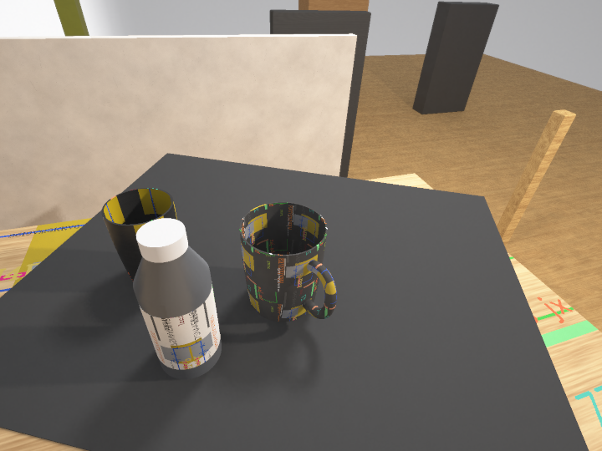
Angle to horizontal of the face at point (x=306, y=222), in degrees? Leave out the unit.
89

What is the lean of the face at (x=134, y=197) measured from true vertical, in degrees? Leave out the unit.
0

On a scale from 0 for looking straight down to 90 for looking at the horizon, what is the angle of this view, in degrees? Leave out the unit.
52

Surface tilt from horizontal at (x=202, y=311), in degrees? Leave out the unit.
90

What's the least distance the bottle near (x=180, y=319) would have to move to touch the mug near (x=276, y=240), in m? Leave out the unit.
0.04

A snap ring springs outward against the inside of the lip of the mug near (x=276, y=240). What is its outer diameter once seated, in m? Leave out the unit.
0.07

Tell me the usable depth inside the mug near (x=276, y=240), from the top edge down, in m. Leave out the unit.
0.08

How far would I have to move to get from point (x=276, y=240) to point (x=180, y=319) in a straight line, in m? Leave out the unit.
0.14

